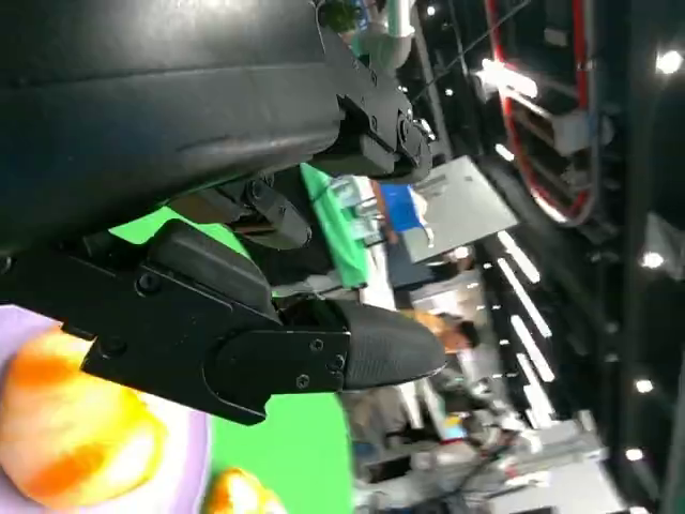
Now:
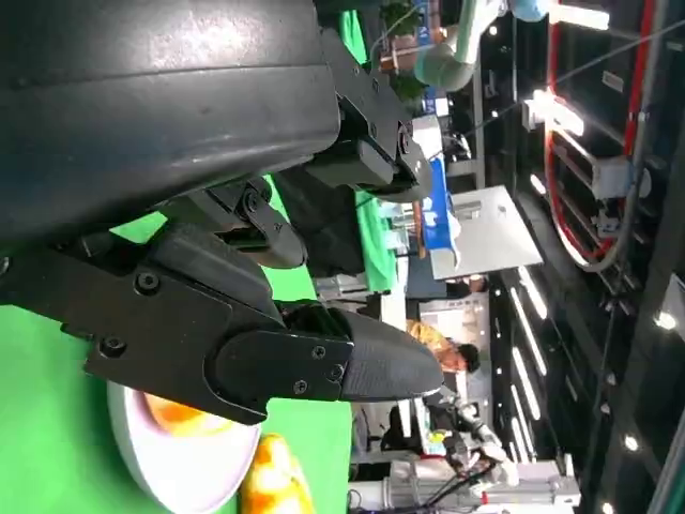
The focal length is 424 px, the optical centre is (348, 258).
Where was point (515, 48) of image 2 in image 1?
[455, 23]
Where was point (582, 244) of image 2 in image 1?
[558, 202]
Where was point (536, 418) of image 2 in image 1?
[549, 380]
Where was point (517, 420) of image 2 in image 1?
[529, 387]
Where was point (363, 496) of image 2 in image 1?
[390, 495]
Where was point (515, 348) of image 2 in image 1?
[514, 317]
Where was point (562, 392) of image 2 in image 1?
[567, 351]
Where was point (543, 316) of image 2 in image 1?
[534, 280]
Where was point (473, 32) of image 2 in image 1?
[402, 4]
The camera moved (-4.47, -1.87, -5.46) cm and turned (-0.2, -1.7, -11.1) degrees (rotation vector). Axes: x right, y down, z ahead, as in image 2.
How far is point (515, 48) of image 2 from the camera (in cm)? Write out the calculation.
Match in image 1: (455, 23)
Lens distortion: small
Without the rotation = (455, 23) rotated by (0.2, 1.7, 11.1) degrees = (513, 45)
Shift in y = 45 - 48 = -3 px, too small to triangulate
Estimated depth: about 571.4 cm
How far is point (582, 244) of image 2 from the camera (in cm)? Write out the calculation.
Match in image 1: (558, 202)
Lens distortion: small
Without the rotation = (558, 202) rotated by (0.2, 1.7, 11.1) degrees = (581, 243)
Shift in x = 581 - 582 = -1 px, too small to triangulate
Estimated depth: about 531.5 cm
